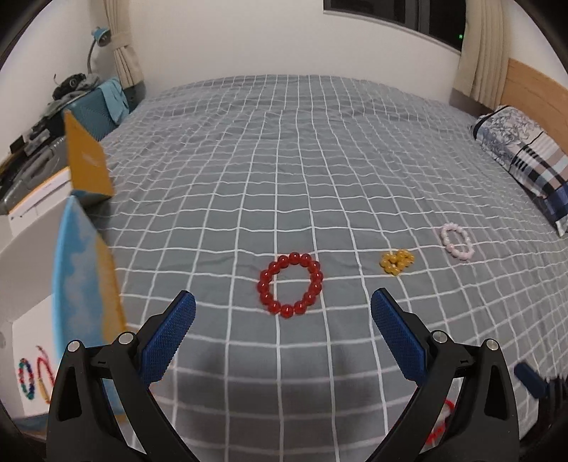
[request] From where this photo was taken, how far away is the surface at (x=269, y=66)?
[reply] About 0.813 m.
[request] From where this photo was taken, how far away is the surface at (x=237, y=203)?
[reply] About 0.316 m.
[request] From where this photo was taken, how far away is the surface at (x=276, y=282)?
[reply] About 0.235 m.
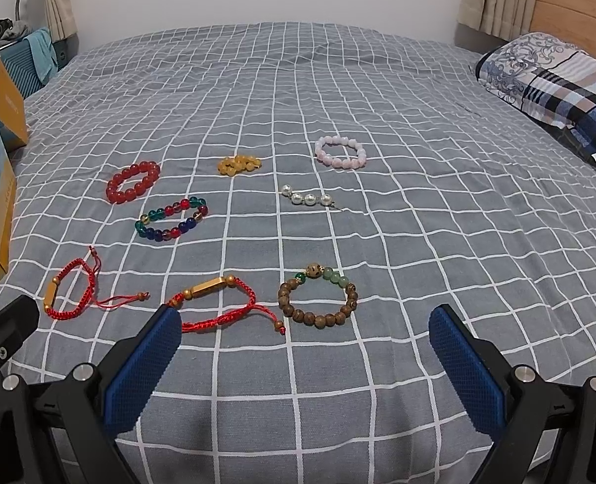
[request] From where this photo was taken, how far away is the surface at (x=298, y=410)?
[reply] About 0.165 m.
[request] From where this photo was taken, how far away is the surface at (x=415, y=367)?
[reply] About 0.193 m.
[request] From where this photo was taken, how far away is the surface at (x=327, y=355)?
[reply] About 0.192 m.
